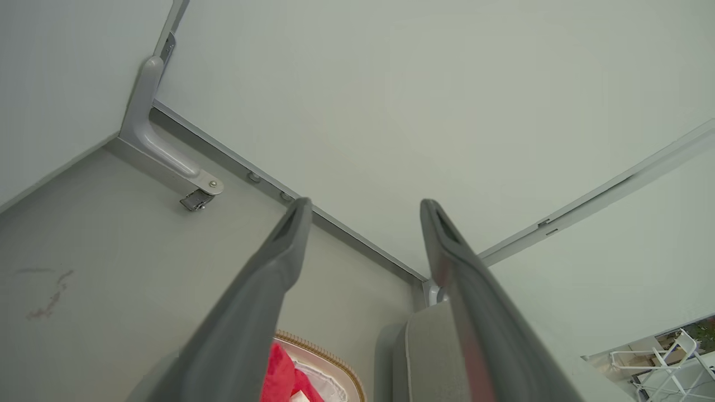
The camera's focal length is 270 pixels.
Say the depth of the spot near (279,374). Measure in mm.
Close to 353 mm.
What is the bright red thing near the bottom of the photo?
It looks like a piece of red cloth, lying in a rounded container.
What's the camera's distance to the spot at pixel (257,159)? Measure in mm.
That's 669 mm.
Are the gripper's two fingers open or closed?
Open, with a gap between them
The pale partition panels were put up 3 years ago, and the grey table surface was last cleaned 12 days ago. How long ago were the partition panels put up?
3 years ago
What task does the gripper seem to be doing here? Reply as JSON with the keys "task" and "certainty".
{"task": "reaching toward a container with cloth-like items in it", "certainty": "low"}
